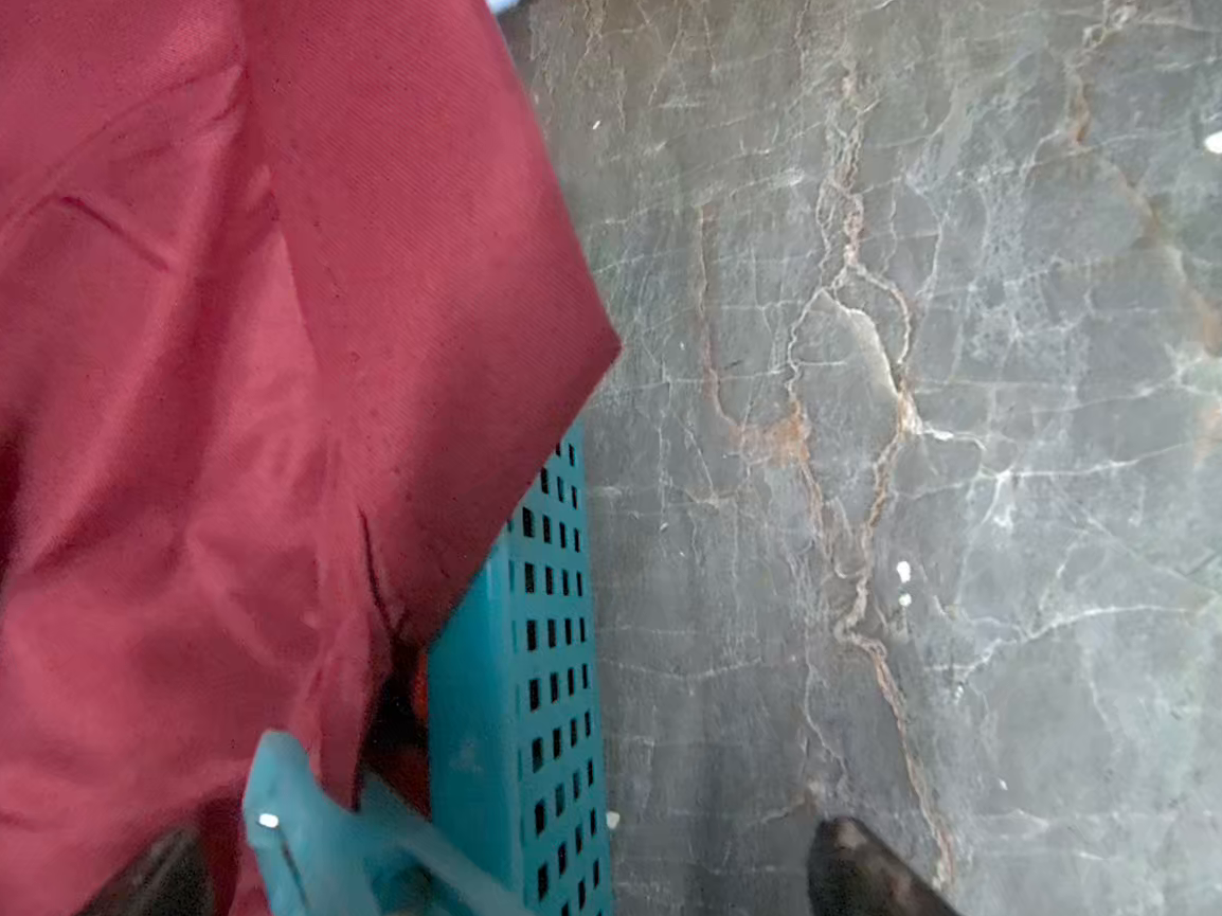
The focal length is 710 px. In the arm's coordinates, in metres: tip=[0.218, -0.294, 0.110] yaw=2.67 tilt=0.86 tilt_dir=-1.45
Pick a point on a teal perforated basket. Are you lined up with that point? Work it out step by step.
Teal perforated basket: at (490, 702)
Where the gripper would land if lowered straight down: (509, 858)
Error right in the picture ≈ -0.001 m
Error up in the picture ≈ 0.020 m
Picture right, in the arm's axes = (cos(yaw), sin(yaw)) = (cos(2.67), sin(2.67)) = (-0.891, 0.454)
Picture up, in the arm's axes = (-sin(yaw), cos(yaw)) = (-0.454, -0.891)
Move = error right * picture right + error up * picture up = -0.001 * (-0.891, 0.454) + 0.020 * (-0.454, -0.891) = (-0.008, -0.018) m
Target = tip + move = (0.218, -0.294) + (-0.008, -0.018) = (0.210, -0.312) m
Distance to move = sqrt((-0.008)^2 + (-0.018)^2) = 0.01970 m
Lined up (within 0.02 m)? 0.01970 < 0.02, so yes
